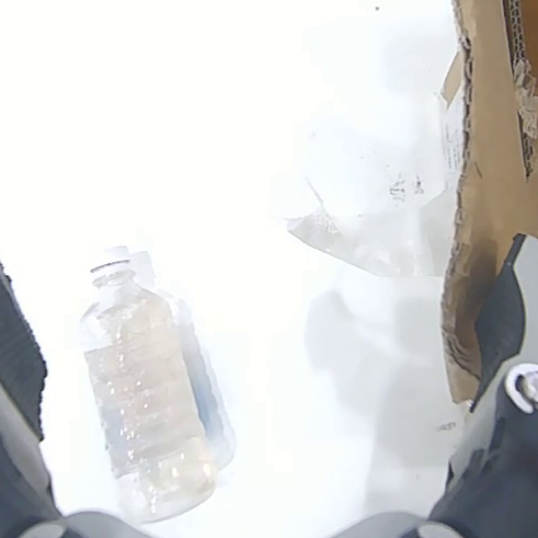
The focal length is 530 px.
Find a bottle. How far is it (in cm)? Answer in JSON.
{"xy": [161, 456], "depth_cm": 36.1}
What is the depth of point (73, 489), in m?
0.39
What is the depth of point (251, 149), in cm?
40.2
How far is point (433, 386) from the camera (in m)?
0.36
